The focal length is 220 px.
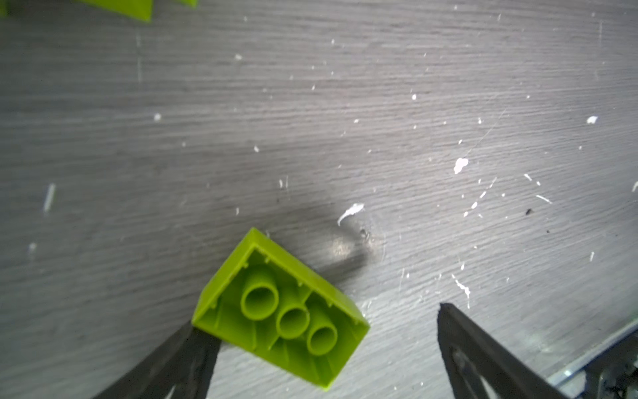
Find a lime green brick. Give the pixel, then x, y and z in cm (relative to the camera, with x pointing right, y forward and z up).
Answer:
(259, 297), at (-2.5, 8.4, -3.7)

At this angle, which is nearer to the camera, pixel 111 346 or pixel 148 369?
pixel 148 369

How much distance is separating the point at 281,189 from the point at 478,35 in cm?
13.1

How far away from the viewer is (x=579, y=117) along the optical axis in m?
0.16

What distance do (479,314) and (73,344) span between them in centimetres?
21.4

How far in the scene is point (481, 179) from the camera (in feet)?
0.45

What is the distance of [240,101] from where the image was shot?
3.44 inches

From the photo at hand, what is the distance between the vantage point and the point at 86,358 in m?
0.08

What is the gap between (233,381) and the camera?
0.333 feet

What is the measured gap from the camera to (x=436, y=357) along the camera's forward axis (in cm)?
14.6

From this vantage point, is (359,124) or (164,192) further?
(359,124)

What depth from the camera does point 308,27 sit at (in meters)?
0.09

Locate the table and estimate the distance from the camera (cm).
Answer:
[345,103], 10.1 cm

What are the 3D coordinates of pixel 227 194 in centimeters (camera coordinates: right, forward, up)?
(-4.0, 9.1, -0.1)

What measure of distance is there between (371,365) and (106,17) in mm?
184

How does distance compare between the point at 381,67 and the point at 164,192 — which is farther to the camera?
the point at 381,67

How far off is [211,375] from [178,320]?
2.5 cm

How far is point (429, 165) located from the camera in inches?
4.80

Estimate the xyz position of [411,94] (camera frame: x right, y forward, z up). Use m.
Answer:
(0.043, 0.112, 0.045)
